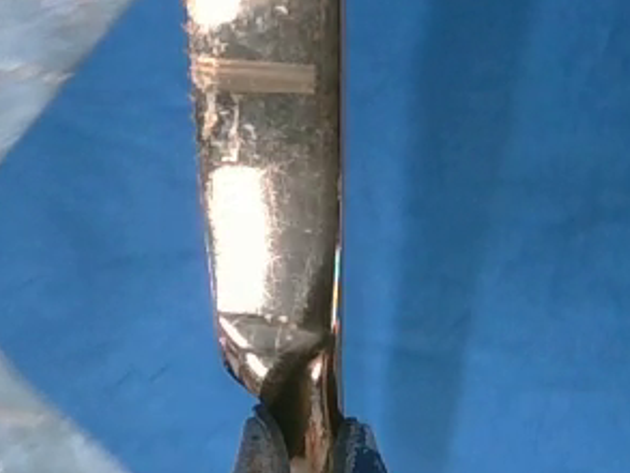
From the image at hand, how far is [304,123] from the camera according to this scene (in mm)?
107

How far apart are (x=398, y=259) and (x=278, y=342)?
0.064 metres

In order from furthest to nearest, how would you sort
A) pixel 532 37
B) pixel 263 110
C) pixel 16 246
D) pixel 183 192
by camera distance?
pixel 16 246 > pixel 183 192 > pixel 532 37 > pixel 263 110

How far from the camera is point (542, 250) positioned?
0.560ft

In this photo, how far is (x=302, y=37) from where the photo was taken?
0.102 m

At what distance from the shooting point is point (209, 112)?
0.108 meters

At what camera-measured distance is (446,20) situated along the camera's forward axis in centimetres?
15.7

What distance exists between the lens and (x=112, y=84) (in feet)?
0.617

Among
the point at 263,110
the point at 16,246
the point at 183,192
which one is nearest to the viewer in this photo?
the point at 263,110

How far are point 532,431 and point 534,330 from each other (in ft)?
0.092

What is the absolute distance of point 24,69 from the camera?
19.6cm

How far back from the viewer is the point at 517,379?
0.187 m

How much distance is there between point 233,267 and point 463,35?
0.223 ft

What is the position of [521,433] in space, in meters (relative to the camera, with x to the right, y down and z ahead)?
(0.048, 0.046, 0.193)

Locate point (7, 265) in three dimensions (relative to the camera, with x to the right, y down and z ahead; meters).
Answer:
(-0.082, 0.008, 0.226)

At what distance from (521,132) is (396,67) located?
27mm

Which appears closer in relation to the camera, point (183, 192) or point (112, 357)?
point (183, 192)

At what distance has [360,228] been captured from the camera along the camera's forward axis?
183mm

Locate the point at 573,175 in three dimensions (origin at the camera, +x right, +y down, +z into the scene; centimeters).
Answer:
(4.9, -1.2, 16.2)

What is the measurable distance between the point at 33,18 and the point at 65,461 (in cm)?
13.9

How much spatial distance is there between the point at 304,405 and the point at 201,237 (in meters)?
0.078

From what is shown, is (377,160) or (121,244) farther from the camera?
(121,244)

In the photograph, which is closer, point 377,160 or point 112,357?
point 377,160
